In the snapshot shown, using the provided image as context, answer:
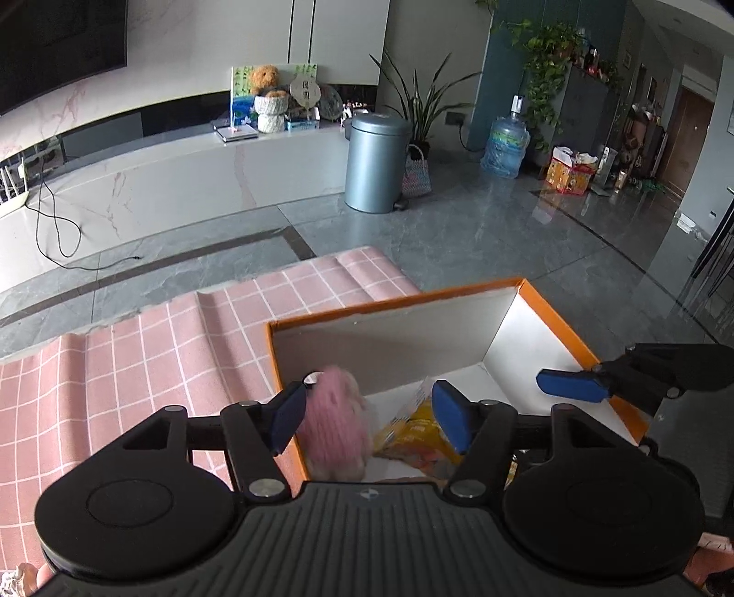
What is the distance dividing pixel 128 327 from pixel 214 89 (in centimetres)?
130.1

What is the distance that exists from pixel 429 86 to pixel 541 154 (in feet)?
3.573

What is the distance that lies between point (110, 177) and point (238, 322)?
3.573 ft

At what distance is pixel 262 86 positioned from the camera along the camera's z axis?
113.6 cm

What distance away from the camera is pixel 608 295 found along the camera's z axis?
4.053ft

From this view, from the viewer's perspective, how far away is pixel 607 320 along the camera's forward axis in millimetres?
1114

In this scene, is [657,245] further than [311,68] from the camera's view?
Yes

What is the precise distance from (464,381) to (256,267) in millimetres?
921

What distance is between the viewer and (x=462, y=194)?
1726 millimetres

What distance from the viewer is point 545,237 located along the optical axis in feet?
4.956

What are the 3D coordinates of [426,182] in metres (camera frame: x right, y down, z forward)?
(0.279, -0.610, 1.581)

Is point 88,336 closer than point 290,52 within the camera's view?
Yes

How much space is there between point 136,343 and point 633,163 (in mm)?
5171

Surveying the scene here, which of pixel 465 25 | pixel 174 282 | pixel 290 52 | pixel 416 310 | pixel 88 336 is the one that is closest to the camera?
pixel 416 310

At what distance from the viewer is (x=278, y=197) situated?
4.537ft

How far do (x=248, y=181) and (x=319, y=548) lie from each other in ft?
4.658

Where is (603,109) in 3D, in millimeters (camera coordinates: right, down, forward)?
(2061, -1735, 2099)

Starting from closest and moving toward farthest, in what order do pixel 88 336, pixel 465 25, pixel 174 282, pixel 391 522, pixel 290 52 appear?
pixel 391 522 < pixel 88 336 < pixel 174 282 < pixel 290 52 < pixel 465 25

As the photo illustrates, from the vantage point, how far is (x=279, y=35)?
1.093 m

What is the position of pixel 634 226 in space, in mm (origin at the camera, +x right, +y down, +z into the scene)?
(2060, -629, 2007)

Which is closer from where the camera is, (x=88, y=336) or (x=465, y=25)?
(x=88, y=336)

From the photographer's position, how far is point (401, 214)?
1456 millimetres

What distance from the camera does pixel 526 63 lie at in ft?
5.805
